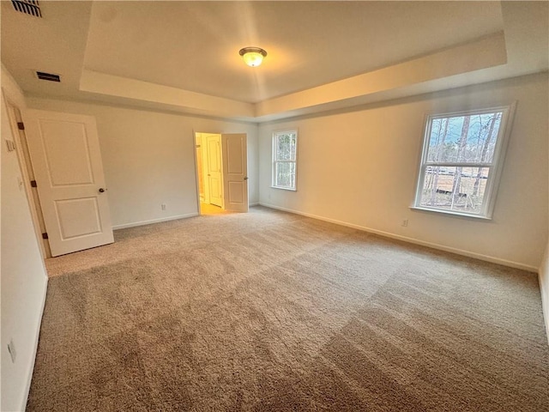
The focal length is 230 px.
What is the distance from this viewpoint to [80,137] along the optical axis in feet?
10.4

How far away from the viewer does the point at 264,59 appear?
2924 mm

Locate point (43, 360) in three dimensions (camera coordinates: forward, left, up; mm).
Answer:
(1571, 1612, -1074)

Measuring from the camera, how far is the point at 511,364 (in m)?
1.57

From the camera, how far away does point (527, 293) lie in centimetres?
240

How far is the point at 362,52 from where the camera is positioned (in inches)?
107

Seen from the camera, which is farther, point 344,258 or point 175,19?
point 344,258

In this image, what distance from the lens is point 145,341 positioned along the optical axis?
5.69 ft

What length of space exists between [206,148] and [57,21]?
16.2ft

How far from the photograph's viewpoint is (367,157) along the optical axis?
4121mm

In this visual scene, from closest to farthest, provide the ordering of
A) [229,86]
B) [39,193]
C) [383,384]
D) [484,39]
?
[383,384] → [484,39] → [39,193] → [229,86]

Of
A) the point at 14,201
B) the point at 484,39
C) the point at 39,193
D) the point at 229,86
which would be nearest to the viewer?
the point at 14,201

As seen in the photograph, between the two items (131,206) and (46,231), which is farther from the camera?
(131,206)

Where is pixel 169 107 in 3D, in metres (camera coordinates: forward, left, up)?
(4.29, 2.00, 1.87)

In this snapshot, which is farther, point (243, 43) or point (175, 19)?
point (243, 43)

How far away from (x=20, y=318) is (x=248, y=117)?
4.88 meters

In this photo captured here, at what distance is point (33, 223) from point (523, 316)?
197 inches

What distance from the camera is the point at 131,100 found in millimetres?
3791

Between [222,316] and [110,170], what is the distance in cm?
368

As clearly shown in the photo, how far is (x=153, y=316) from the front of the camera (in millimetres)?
1997

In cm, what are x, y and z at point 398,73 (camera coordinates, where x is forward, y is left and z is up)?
(303, -167, 178)

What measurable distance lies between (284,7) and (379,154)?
282 cm

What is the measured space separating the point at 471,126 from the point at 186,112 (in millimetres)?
4919
